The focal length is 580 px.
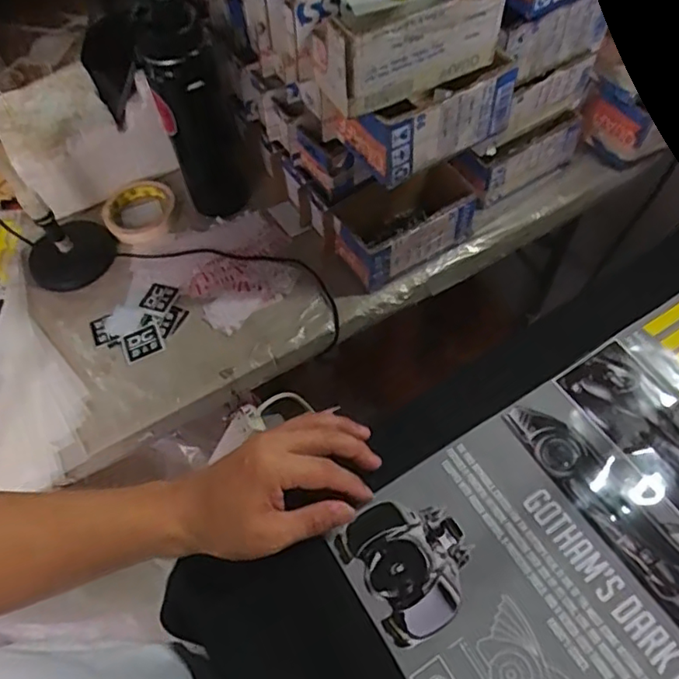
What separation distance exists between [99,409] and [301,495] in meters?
0.328

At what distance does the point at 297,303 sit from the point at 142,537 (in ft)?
1.238

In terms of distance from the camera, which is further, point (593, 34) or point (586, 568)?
point (593, 34)

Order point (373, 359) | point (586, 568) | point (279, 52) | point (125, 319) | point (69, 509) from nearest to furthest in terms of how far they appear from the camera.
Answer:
1. point (69, 509)
2. point (586, 568)
3. point (279, 52)
4. point (125, 319)
5. point (373, 359)

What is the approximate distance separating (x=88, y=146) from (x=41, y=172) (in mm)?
70

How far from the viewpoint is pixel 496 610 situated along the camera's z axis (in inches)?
15.46

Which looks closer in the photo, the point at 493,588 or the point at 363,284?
the point at 493,588

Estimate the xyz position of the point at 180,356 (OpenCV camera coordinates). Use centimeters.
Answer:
(-18.5, 1.9, 67.6)

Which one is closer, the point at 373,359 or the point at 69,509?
the point at 69,509

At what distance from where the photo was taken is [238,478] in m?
0.390

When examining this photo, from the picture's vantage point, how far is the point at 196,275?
0.729 meters

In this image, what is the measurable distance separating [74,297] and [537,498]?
1.987 ft

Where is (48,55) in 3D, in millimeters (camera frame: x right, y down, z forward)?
(-587, -573, 1173)

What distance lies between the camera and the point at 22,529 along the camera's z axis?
0.350 meters

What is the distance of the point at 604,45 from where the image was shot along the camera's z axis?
0.669m

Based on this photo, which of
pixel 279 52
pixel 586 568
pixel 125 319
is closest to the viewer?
pixel 586 568

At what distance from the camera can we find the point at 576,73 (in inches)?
26.77

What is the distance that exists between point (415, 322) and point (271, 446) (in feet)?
3.528

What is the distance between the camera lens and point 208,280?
724mm

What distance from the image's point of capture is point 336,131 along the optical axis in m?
0.597

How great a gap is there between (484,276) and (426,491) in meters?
0.976

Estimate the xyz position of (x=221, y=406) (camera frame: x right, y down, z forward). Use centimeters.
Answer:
(-13.8, 7.8, 67.9)

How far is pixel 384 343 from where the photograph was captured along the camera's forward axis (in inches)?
57.59
